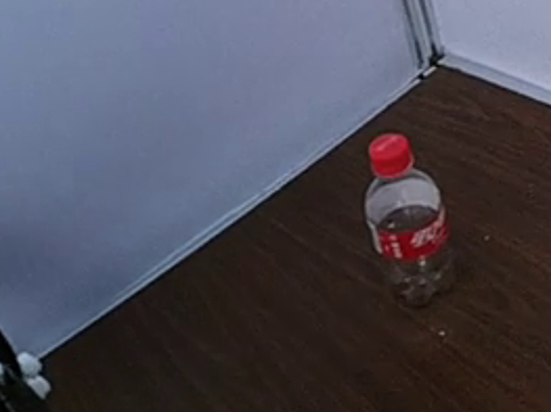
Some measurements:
From where the camera stands, is the point at (420, 275) or the point at (313, 24) closer? -> the point at (420, 275)
What is the distance between the camera and the small red-labelled bottle at (407, 220), in cm? -> 54.1 centimeters
For this image, determine the depth of the point at (244, 229). Use cm. -> 75.2 centimeters
What distance is there between the small red-labelled bottle at (407, 220) and the point at (518, 118), in cm? -> 27.8 centimeters
how far away is the point at (518, 118) from the camera in this shot
Use cm. -> 74.1 centimeters
The point at (399, 40) and the point at (394, 323): which is further from the camera? -> the point at (399, 40)
camera to the point at (415, 260) distance pls
Use cm. -> 56.0 centimeters
